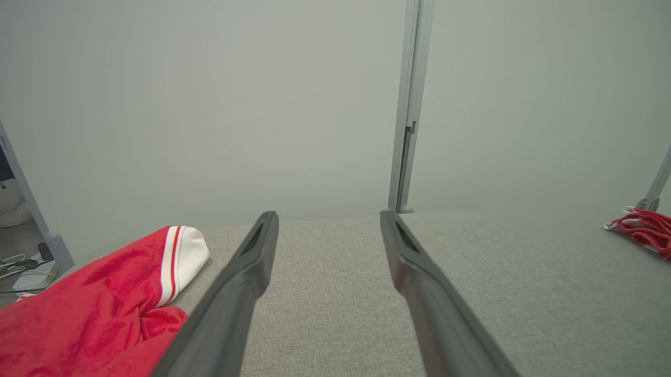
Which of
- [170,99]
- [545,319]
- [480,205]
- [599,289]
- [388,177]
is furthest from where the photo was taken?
[480,205]

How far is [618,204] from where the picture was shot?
89.4cm

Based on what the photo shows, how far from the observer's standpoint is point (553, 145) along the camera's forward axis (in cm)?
78.4

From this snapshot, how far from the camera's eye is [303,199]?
0.74m

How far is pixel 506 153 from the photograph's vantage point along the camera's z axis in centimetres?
77.9

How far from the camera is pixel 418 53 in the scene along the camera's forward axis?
649mm

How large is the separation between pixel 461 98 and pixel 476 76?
0.224ft

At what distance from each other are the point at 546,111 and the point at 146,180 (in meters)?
1.13

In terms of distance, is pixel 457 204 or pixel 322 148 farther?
pixel 457 204

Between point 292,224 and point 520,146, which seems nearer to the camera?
point 292,224

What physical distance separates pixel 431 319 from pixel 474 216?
0.49 meters

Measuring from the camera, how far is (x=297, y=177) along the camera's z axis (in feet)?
2.33

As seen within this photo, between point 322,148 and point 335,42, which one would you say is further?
point 322,148

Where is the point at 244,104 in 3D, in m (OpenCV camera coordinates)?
(-0.221, -0.194, 0.622)

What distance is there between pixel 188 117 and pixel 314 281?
53.0 cm

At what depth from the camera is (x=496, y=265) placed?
1.072ft

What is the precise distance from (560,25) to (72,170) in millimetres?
1324

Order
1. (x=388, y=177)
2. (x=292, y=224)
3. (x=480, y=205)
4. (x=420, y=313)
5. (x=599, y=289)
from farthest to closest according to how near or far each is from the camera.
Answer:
(x=480, y=205)
(x=388, y=177)
(x=292, y=224)
(x=599, y=289)
(x=420, y=313)

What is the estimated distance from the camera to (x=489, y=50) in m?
0.66

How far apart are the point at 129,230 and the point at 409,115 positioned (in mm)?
830

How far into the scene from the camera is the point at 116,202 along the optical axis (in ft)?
2.18

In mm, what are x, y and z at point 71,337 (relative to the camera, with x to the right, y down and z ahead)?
(-204, 118, 186)

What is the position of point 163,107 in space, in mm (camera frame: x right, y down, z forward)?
(-404, -181, 596)
